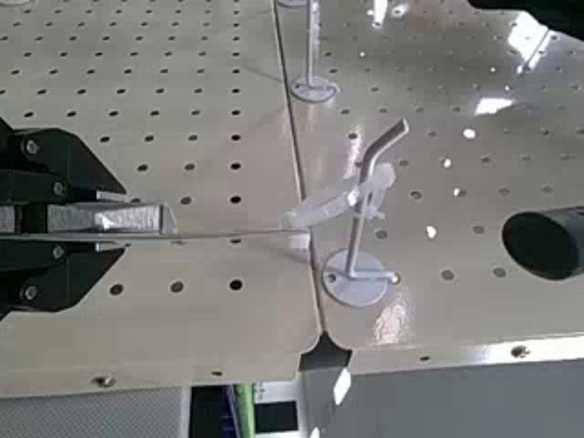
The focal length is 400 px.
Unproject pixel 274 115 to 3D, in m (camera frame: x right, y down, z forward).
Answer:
(-0.013, -0.076, 0.291)

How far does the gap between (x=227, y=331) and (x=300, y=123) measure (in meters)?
0.16

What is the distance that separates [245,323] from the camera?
184mm

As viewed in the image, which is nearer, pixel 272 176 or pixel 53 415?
pixel 53 415

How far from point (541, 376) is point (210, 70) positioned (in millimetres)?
982

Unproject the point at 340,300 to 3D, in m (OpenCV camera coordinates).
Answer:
(0.024, 0.040, 0.194)

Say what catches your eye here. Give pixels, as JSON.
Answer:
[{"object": "bare white hook", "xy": [360, 207]}]

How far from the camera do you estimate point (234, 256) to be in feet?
0.68

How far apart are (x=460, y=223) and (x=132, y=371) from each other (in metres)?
0.19

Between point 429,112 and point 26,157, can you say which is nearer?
point 26,157

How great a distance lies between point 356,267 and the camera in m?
0.21

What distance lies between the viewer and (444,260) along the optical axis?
0.704 feet

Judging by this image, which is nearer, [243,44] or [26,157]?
[26,157]

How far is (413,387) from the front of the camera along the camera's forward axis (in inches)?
34.00

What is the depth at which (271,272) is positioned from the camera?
7.99 inches

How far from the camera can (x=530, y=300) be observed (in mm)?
202

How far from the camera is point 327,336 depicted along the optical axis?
0.18 metres

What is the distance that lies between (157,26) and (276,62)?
12.9 centimetres
